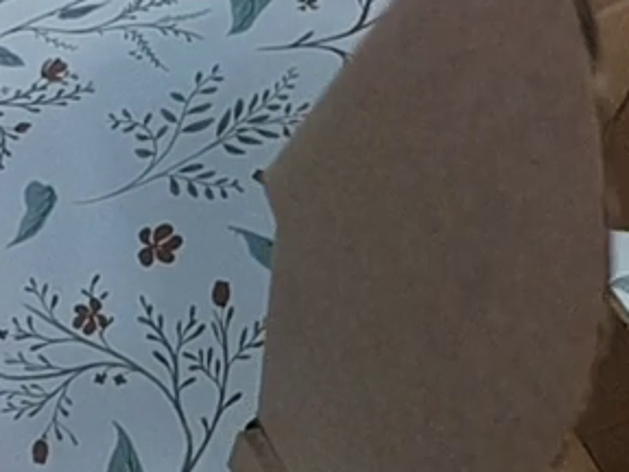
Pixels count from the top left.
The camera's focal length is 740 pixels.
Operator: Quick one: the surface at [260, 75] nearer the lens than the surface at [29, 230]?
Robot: no
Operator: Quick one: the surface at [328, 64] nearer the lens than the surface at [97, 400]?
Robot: no
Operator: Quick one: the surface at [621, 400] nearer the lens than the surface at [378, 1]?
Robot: yes
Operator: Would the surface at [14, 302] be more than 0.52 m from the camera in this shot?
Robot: no
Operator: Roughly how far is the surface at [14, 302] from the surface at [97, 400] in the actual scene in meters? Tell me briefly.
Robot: Taking depth into account, the surface at [14, 302] and the surface at [97, 400] are 0.047 m apart.
